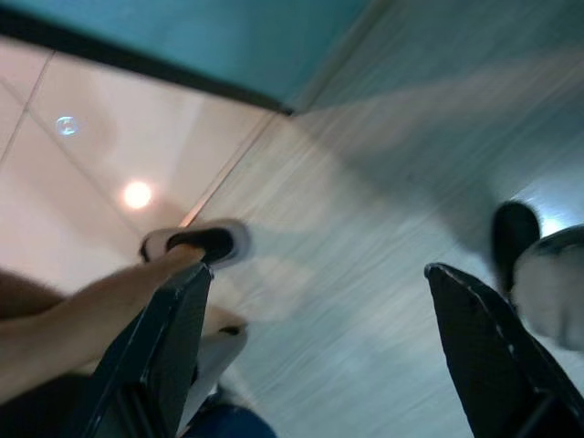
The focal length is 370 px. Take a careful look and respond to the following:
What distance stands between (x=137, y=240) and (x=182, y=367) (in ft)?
2.462

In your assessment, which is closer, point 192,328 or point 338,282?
point 192,328

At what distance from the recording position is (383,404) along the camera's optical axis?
0.643 metres

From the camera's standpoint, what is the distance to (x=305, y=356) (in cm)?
68.3

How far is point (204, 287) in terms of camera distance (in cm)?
11.0

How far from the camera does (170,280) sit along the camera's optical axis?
0.098 metres

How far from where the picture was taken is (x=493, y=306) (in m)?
0.083

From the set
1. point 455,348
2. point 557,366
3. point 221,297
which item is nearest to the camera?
point 557,366

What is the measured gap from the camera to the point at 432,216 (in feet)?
1.888

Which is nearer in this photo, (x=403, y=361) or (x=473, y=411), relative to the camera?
(x=473, y=411)

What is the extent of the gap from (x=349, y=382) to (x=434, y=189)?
14.35 inches

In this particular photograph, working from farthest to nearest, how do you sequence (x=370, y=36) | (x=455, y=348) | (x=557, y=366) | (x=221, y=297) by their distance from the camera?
(x=221, y=297) > (x=370, y=36) > (x=455, y=348) > (x=557, y=366)

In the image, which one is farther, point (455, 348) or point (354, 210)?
point (354, 210)

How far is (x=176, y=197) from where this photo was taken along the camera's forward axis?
0.727 m

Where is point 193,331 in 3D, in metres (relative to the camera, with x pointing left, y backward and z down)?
(0.026, -0.096, 0.029)

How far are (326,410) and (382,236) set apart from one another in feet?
1.113

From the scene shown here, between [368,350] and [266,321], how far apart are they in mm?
191

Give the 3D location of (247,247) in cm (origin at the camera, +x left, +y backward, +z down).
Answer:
(8.6, -69.2, 5.4)

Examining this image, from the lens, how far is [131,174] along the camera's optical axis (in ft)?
2.478

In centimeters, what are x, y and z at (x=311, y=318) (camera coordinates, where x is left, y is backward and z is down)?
(-3.1, -66.9, 17.9)

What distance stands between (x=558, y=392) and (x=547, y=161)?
553 mm

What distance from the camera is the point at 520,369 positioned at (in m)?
0.070

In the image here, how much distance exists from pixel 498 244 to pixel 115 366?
0.581 meters
